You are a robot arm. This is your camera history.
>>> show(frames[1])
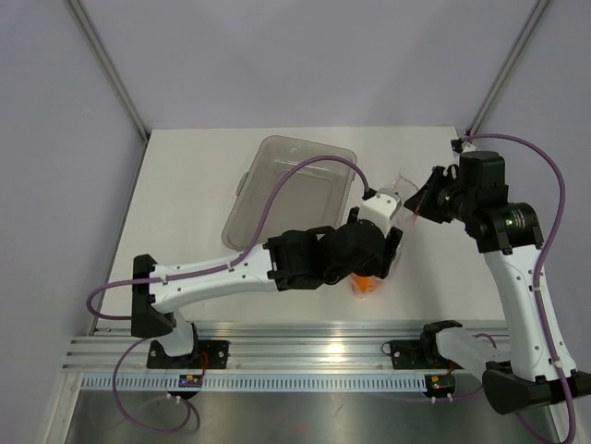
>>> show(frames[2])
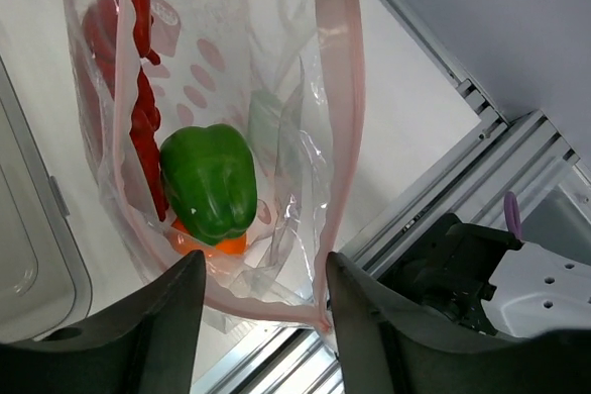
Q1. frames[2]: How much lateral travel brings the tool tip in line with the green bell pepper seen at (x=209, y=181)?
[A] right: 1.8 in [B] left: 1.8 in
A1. B

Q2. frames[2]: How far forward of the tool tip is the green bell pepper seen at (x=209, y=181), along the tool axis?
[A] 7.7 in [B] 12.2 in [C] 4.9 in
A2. C

